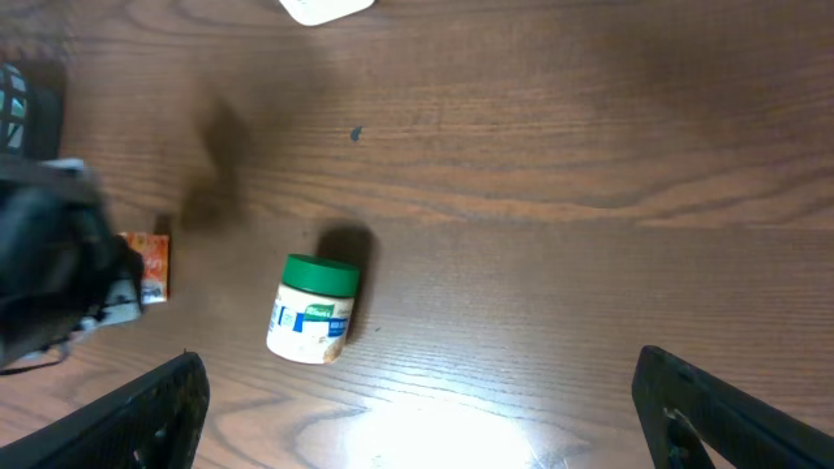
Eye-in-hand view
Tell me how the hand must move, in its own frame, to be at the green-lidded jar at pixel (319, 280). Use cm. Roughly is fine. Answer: 8 centimetres left; 11 centimetres down; 23 centimetres forward
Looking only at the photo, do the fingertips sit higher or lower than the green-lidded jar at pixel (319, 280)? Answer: lower
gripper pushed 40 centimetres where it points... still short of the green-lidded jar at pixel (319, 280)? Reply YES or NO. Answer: NO
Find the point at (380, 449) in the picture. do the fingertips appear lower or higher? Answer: higher
